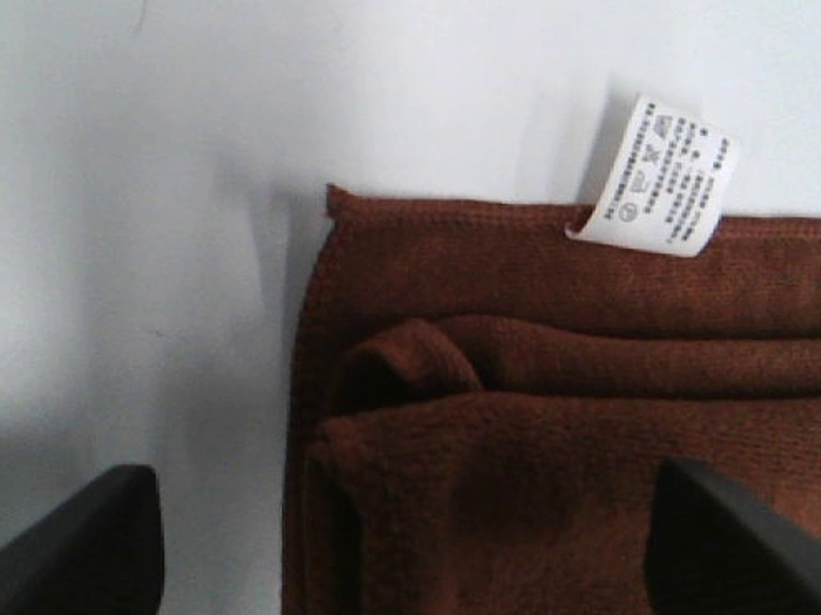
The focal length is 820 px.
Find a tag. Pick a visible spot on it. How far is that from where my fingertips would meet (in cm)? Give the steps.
Where the fingertips would meet: at (404, 520), depth ≈ 12.1 cm
Tag: at (659, 174), depth ≈ 15.7 cm
Ahead = object depth - fingertip depth = 15.7 - 12.1 = 3.6 cm
Right of the fingertips ≈ 4.9 cm
Down from the fingertips ≈ -5.7 cm
Straight-line distance = sqrt(ahead^2 + right^2 + down^2) = sqrt(3.6^2 + 4.9^2 + (-5.7)^2) = 8.3 cm
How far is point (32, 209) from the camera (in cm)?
13.1
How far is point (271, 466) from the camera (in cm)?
14.6
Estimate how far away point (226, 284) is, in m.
0.142
